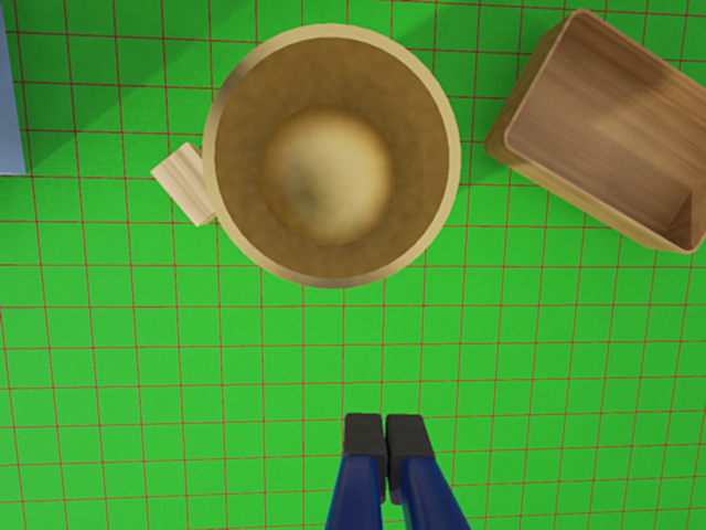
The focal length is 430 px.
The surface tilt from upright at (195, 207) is 90°.
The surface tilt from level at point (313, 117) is 0°.
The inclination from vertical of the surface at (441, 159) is 0°.
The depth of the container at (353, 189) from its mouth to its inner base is 9.8 centimetres.
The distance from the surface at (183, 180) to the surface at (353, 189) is 9.2 centimetres.
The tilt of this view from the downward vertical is 10°.
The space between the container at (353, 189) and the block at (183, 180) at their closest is 0.9 centimetres.
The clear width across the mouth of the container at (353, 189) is 8.1 centimetres.
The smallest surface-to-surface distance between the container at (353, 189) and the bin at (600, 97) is 5.0 centimetres.
